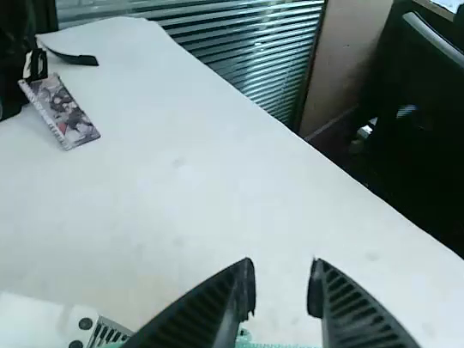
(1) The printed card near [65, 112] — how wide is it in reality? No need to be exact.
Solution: 5cm
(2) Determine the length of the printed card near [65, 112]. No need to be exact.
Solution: 10cm
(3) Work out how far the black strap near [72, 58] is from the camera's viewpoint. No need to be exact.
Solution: 61cm
